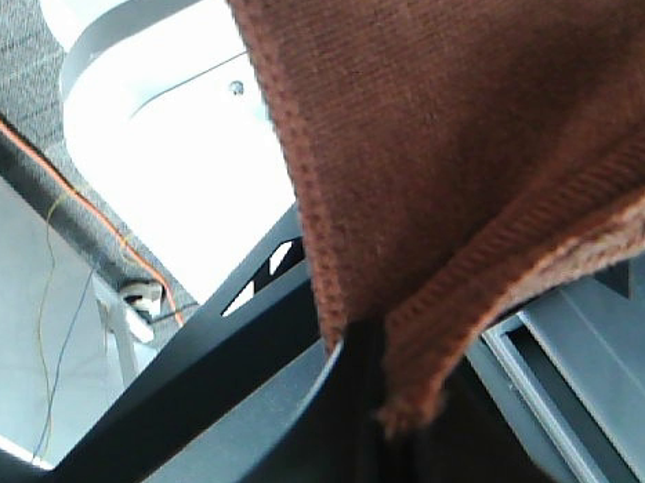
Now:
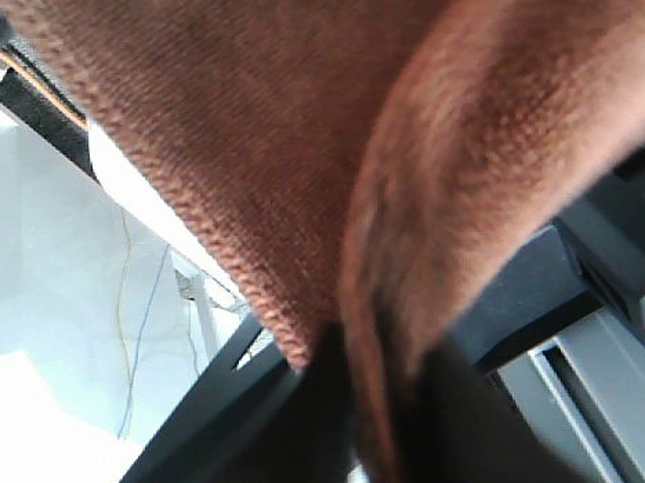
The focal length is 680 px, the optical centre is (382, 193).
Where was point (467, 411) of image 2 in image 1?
on the gripper
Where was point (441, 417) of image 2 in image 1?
on the gripper
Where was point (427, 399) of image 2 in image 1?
on the gripper
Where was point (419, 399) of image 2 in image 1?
on the gripper
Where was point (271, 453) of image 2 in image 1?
on the gripper
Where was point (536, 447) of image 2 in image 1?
on the gripper
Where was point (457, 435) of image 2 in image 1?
on the gripper
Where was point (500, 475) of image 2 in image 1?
on the gripper
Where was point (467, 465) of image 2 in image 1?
on the gripper
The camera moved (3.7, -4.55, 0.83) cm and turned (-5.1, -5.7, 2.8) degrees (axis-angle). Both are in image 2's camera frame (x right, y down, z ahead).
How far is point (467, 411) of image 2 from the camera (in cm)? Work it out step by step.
Same point in image 1: it moves with the camera, so can't triangulate
Depth by eye ~ 8.7 cm
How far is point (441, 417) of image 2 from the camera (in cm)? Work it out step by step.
Same point in image 1: it moves with the camera, so can't triangulate
Depth by eye ~ 8.9 cm
